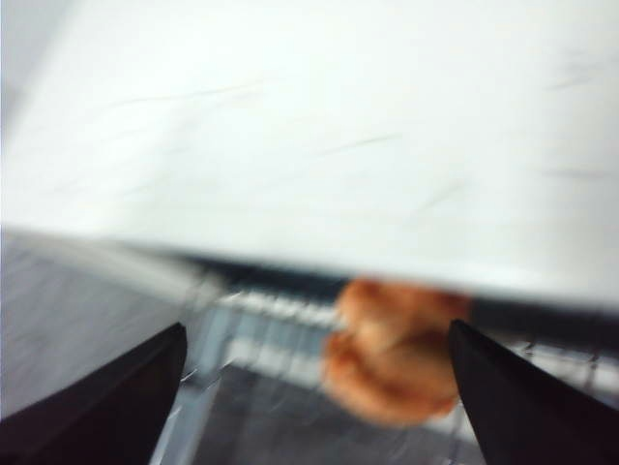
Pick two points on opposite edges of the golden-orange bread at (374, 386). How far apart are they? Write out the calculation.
Actual span ≈ 4.4 cm
Edges: (325, 358), (428, 418)
Span in the image = √((428 - 325)² + (418 - 358)²) = 119 px
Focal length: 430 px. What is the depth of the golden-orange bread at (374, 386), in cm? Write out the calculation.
Distance = focal length × actual span / span in the image = 430 × 4.4 / 119 = 15.9 cm
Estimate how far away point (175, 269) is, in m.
0.287
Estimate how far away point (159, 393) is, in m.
0.105
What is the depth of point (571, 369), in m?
0.201
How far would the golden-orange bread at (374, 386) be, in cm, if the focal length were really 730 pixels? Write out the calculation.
Distance = focal length × actual span / span in the image = 730 × 4.4 / 119 = 27.0 cm
